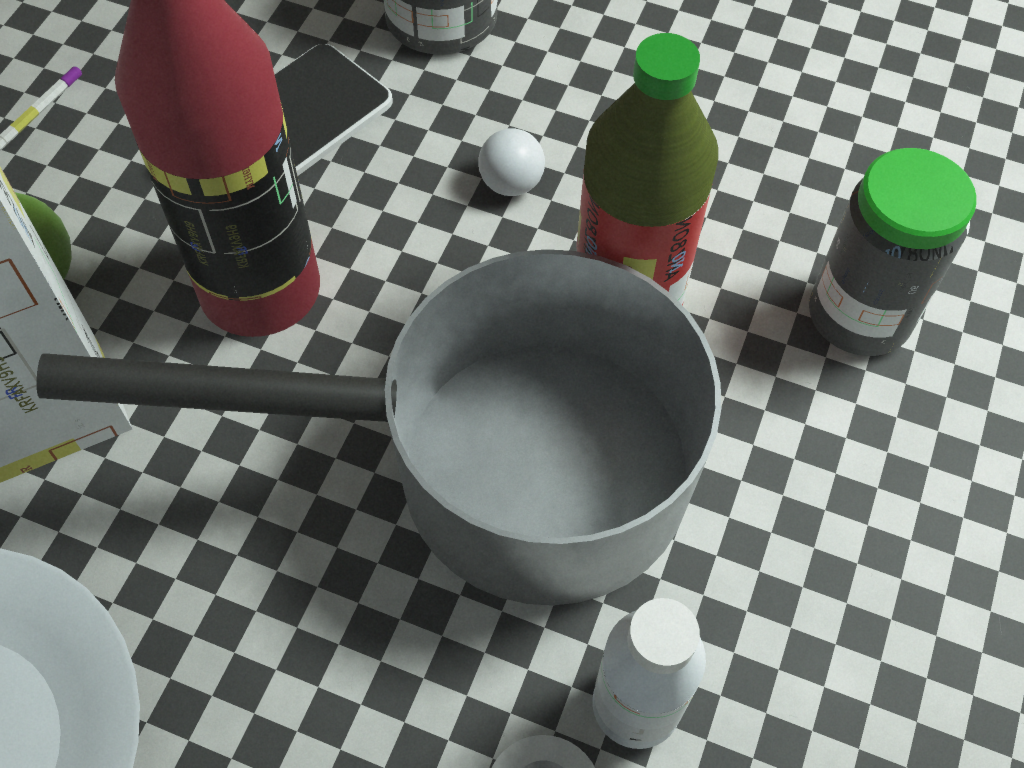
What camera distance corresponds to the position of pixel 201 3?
0.542 metres

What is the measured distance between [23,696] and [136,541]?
98 millimetres

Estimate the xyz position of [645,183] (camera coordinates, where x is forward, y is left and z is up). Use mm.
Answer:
(594, -66, 99)

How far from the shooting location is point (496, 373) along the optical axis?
0.716 metres

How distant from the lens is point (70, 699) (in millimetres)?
616

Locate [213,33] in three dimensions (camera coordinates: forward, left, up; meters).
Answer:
(0.551, 0.137, 0.161)

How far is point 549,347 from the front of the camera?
28.56 inches

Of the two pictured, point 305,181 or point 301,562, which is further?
point 305,181

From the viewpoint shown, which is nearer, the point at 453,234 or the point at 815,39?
the point at 453,234

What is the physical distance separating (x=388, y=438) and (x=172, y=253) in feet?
0.635

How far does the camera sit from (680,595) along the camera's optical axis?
65.4 centimetres

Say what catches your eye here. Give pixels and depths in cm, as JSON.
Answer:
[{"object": "pot", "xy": [502, 418], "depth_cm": 70.1}]

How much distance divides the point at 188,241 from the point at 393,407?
0.509 ft

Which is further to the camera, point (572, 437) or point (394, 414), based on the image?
point (572, 437)

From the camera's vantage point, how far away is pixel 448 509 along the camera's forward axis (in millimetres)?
574

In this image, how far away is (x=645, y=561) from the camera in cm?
64.1

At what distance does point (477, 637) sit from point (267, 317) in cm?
22.9

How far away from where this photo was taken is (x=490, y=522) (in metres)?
0.669
